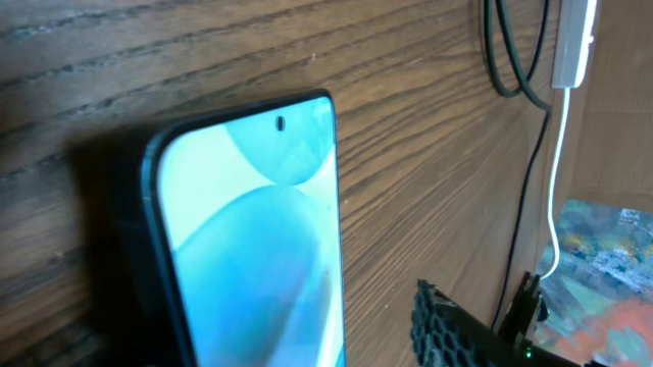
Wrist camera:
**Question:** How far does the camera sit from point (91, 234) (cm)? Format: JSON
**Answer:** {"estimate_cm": 7.0}

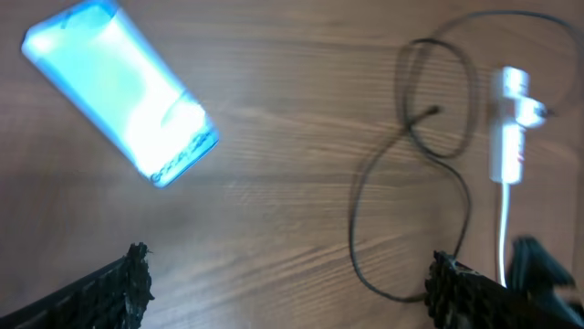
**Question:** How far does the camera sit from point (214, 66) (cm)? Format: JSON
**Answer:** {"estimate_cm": 30.5}

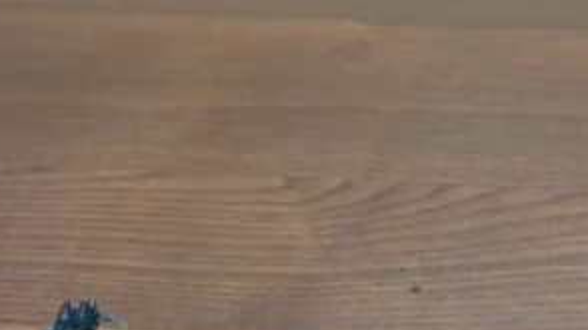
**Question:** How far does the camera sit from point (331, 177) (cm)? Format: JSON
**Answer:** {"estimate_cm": 41.0}

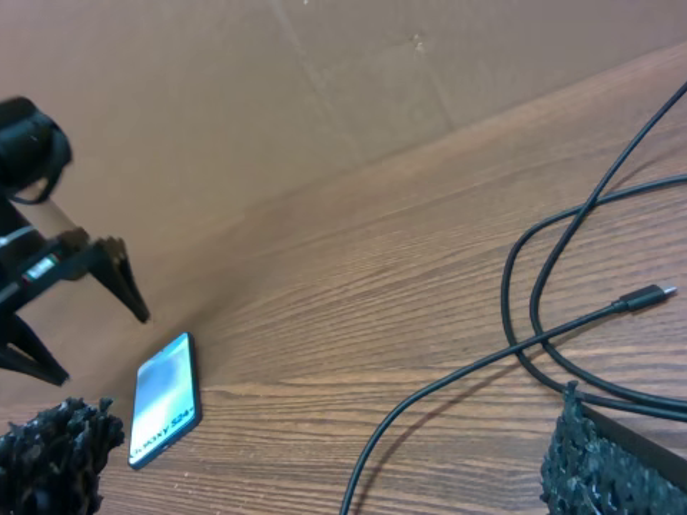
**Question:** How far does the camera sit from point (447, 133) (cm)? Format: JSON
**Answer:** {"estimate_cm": 59.9}

